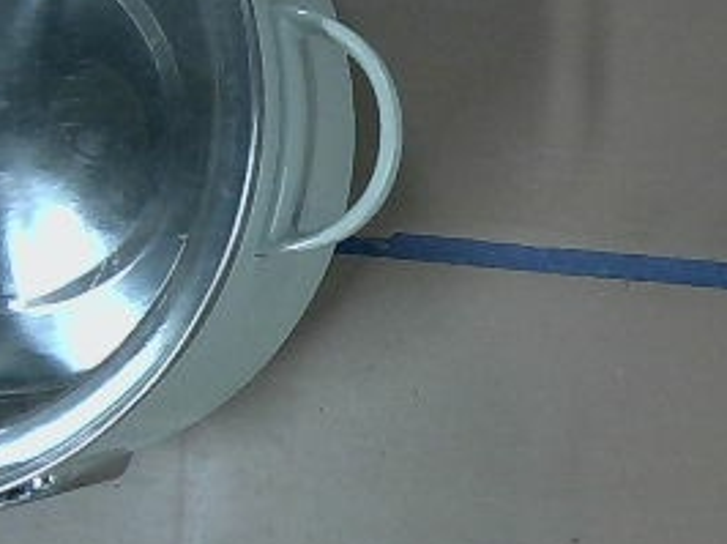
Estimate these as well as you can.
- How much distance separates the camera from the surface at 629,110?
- It's roughly 18.8 inches from the lens.
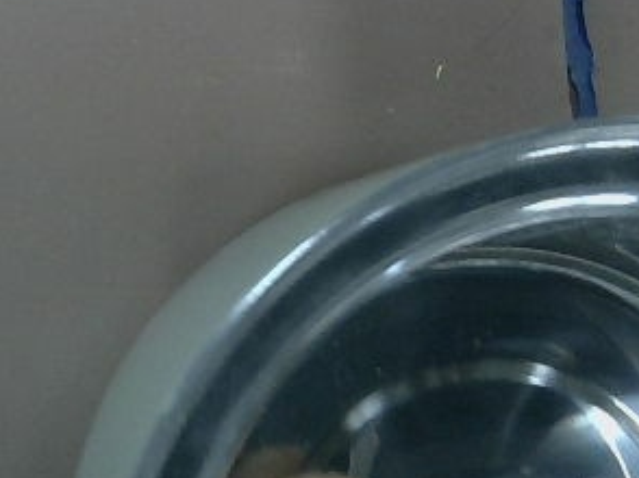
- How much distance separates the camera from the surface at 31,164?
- It's roughly 12.5 inches from the lens.
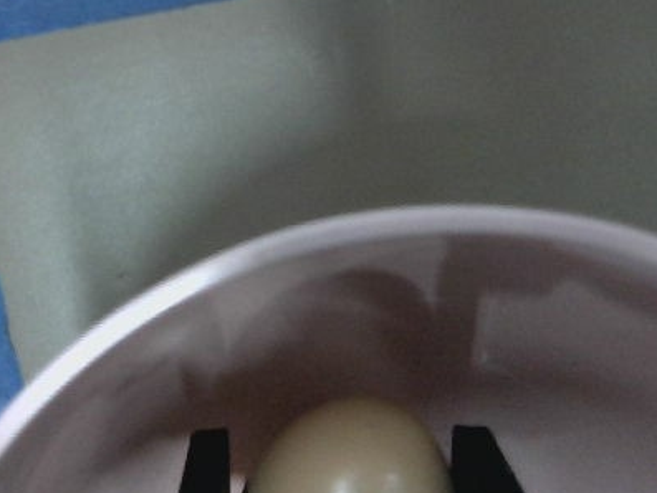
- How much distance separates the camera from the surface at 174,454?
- It's roughly 6.4 inches from the lens.
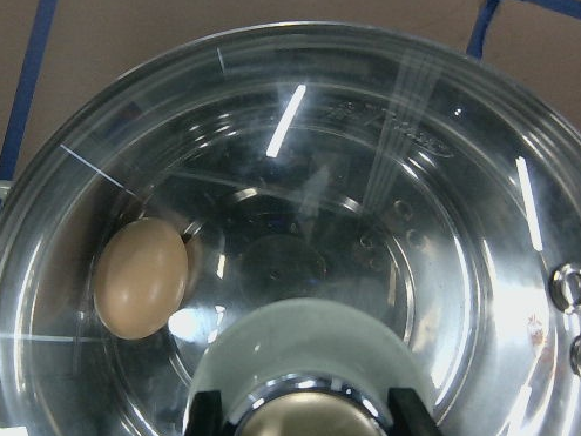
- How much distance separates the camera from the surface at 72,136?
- It's roughly 7.4 inches from the lens.
